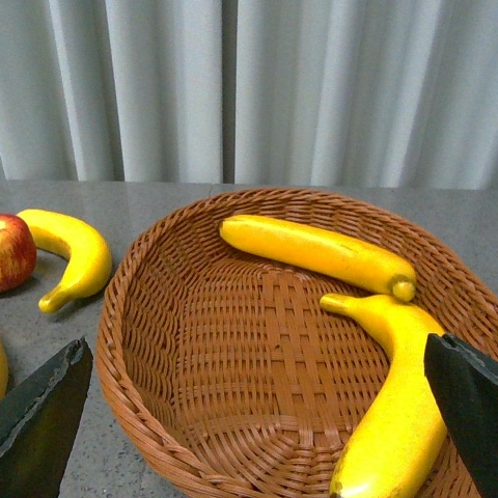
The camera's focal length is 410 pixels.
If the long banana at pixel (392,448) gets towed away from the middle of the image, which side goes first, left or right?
Right.
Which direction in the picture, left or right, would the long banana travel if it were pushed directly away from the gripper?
Right.
